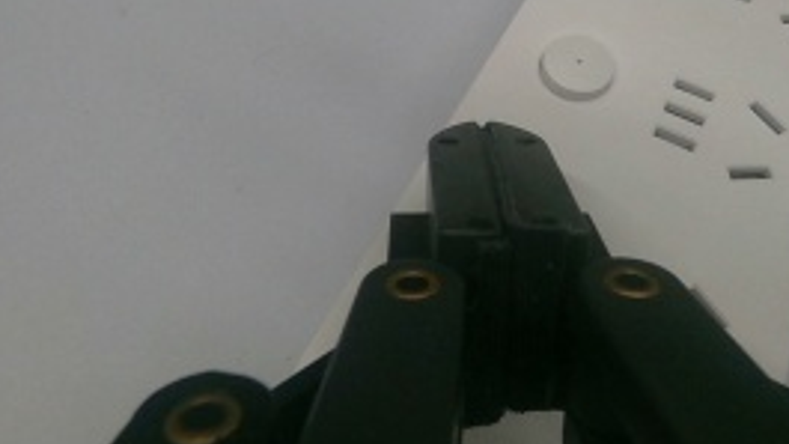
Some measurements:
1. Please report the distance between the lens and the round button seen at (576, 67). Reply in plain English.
13.1 centimetres.
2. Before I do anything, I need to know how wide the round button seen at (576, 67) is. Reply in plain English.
About 1.5 centimetres.
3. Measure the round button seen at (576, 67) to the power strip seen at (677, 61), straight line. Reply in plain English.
Best guess: 2.2 centimetres.
